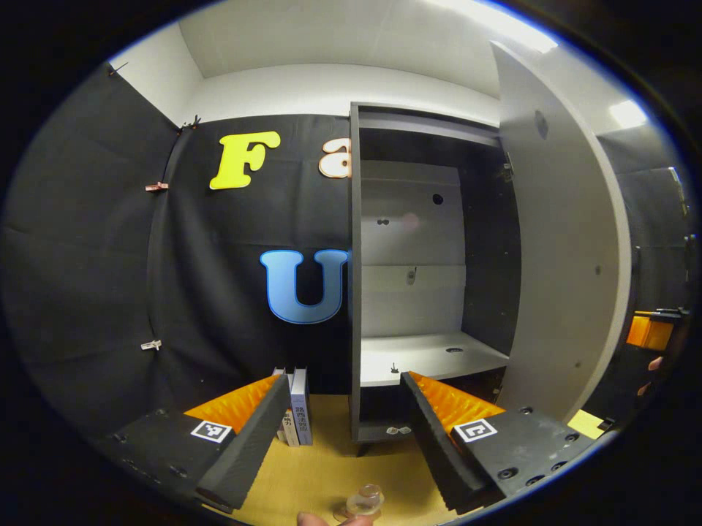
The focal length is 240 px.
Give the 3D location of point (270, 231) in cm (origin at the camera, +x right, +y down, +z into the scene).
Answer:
(-28.7, -13.0, 79.7)

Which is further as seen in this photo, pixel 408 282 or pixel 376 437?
pixel 408 282

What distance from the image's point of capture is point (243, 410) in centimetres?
9.1

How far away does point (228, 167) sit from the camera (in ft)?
2.536

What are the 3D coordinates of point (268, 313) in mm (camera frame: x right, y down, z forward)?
(-296, 206, 781)

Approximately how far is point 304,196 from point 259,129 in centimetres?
43.6

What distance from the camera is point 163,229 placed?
2.268 feet

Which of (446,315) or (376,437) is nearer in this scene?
(376,437)

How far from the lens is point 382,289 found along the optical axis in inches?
25.82

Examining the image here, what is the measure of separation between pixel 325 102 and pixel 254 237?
795mm

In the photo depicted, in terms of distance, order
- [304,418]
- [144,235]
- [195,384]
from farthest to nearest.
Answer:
[195,384] → [144,235] → [304,418]

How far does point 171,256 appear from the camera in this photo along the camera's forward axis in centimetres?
71.3

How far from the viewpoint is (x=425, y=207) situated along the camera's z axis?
0.672 metres

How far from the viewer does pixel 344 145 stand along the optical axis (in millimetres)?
855

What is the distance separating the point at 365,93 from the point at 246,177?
777 mm

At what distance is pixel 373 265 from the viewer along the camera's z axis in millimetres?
654

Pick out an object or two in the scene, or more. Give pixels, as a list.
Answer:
- bottle (365, 500)
- cabinet door (564, 256)
- wooden table (323, 467)

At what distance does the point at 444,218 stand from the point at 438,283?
0.232m
